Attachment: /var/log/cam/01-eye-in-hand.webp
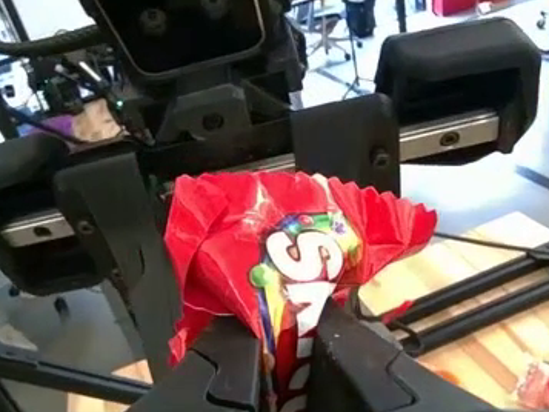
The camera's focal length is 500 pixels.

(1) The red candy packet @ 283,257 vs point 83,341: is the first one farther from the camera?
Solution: no
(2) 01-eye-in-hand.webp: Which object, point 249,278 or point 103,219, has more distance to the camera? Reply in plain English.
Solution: Looks like point 103,219.
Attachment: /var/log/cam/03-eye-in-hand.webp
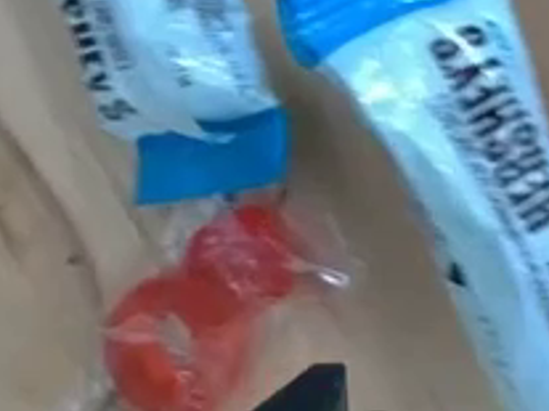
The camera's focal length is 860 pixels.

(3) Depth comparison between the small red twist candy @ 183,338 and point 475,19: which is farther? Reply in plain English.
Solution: That's the small red twist candy @ 183,338.
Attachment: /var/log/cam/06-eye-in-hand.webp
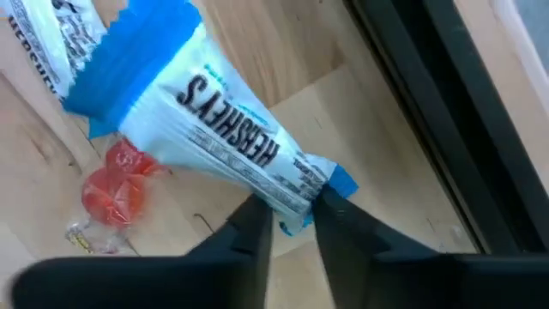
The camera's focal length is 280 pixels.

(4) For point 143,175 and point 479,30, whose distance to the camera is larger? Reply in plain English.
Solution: I'd go with point 143,175.
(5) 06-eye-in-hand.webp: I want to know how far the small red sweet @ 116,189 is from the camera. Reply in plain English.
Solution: Somewhere near 113 millimetres.
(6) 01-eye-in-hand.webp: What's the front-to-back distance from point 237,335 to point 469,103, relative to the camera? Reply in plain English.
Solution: 82 millimetres, approximately.
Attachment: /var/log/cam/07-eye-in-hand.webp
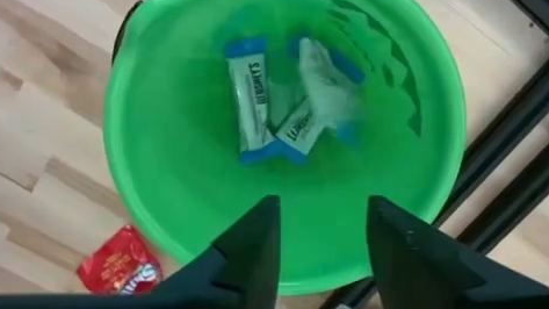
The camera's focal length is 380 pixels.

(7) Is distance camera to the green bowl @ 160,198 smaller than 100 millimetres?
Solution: no
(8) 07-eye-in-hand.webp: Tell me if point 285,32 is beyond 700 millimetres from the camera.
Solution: no
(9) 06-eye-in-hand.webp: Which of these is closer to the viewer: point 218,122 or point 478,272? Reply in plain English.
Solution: Point 478,272 is nearer the lens.
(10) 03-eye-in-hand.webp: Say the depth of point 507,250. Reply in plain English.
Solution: About 118 millimetres from the camera.
